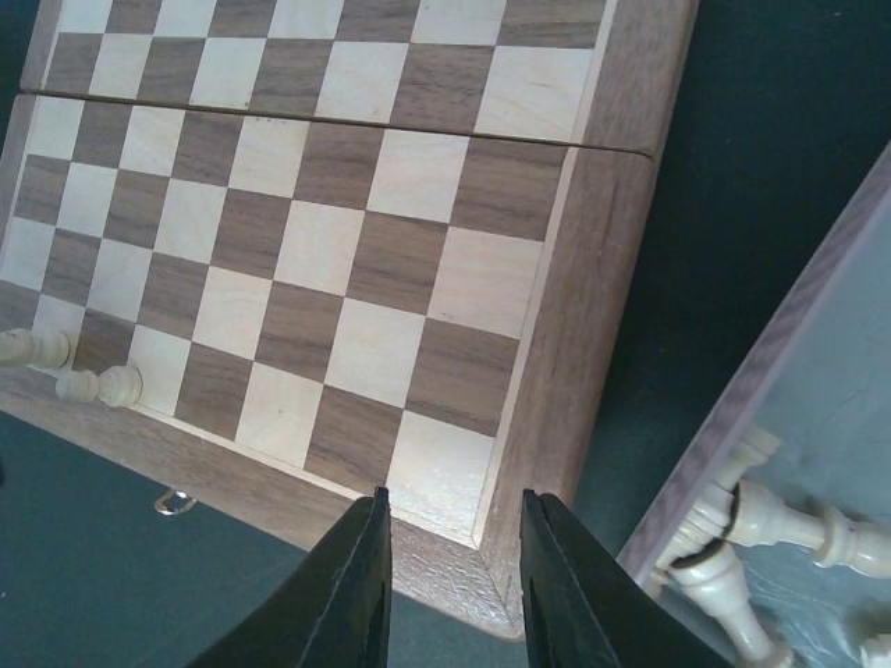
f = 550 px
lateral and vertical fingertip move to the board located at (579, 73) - 3.6cm right, 7.2cm up.
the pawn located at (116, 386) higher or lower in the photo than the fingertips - Higher.
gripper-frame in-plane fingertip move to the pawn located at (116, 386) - 13.0cm left, 3.8cm down.
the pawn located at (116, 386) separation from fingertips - 17.2cm.
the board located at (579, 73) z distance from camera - 15.9cm.
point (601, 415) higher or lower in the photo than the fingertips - Higher.
